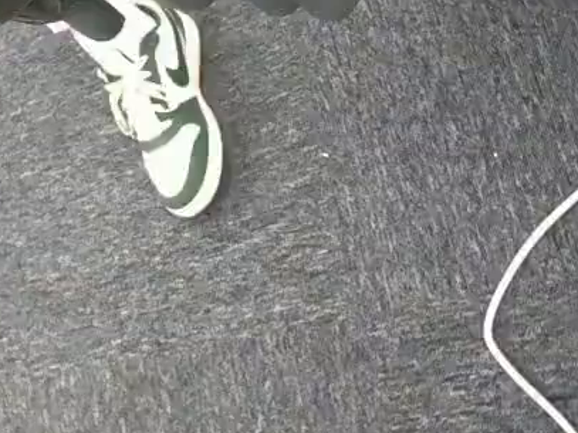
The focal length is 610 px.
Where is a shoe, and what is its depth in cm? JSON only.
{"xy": [149, 60], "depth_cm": 62.4}
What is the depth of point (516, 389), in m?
0.48
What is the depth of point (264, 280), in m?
0.59
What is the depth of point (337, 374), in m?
0.55
